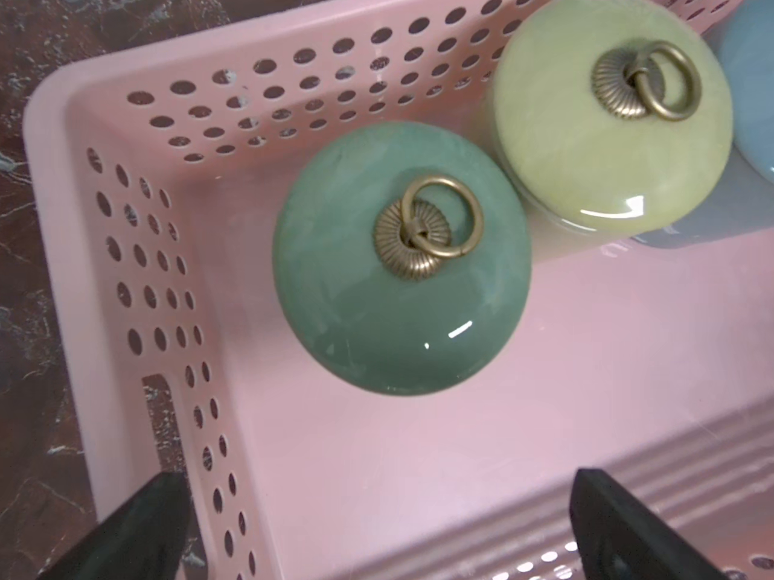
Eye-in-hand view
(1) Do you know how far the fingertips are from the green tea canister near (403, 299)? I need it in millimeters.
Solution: 44
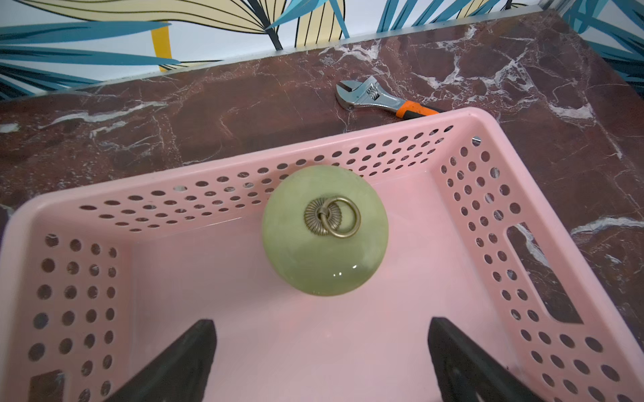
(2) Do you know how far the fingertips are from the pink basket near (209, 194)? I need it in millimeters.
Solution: 133
